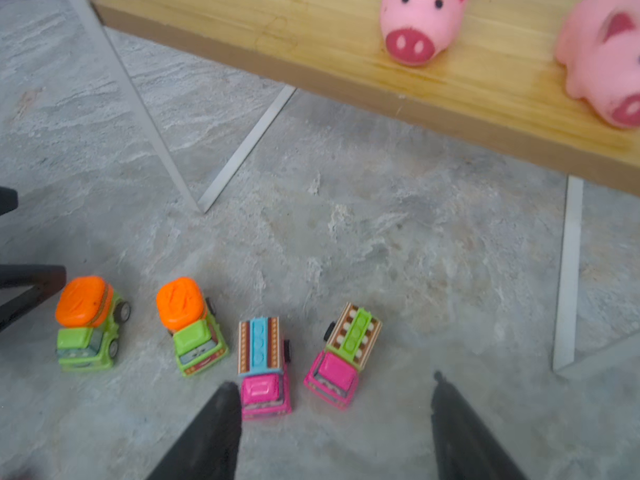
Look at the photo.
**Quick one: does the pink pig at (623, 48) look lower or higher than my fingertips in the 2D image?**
higher

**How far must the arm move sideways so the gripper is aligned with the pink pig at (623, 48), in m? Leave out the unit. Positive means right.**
+0.086

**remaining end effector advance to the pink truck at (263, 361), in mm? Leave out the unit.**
80

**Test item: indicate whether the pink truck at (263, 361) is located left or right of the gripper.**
left

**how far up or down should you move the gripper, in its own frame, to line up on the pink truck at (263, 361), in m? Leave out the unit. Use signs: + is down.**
+0.080

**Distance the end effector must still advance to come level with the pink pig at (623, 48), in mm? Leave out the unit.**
49

